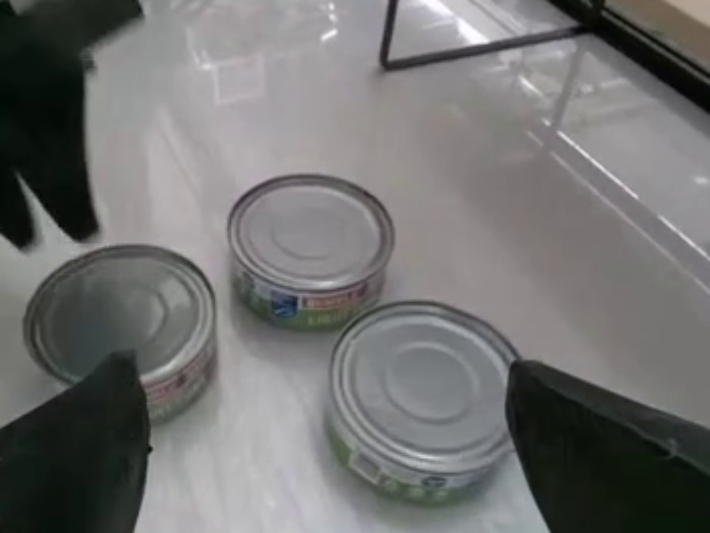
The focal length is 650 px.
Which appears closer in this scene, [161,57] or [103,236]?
[103,236]

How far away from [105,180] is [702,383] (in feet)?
1.152

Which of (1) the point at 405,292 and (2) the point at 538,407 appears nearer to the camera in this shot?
(2) the point at 538,407

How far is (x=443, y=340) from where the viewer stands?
0.300m

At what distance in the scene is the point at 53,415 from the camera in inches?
2.99

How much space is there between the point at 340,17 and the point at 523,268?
12.26 inches

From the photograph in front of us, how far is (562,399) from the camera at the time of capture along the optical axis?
0.093 metres

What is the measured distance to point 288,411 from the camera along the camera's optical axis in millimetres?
301

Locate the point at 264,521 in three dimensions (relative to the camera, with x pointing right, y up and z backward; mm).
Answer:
(-37, -105, -263)

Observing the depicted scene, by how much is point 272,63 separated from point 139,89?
0.351 ft

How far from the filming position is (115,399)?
84 millimetres

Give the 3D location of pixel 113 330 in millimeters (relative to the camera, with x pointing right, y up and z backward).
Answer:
(-109, -29, -283)

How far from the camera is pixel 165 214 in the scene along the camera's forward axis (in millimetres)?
382

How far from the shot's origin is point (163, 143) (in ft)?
1.411

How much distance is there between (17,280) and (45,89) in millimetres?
152

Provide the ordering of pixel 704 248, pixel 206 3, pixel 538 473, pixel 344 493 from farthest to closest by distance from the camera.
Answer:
pixel 206 3
pixel 704 248
pixel 344 493
pixel 538 473

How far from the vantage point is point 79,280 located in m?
0.299

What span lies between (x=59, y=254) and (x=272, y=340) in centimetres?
13.4

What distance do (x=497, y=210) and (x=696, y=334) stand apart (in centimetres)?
12.7

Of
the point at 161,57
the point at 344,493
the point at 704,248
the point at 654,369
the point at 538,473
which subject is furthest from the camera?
the point at 161,57

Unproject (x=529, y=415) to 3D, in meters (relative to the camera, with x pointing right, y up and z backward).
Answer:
(0.026, -0.023, -0.102)

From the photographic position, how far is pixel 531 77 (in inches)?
21.04

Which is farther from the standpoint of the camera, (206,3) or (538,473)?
(206,3)
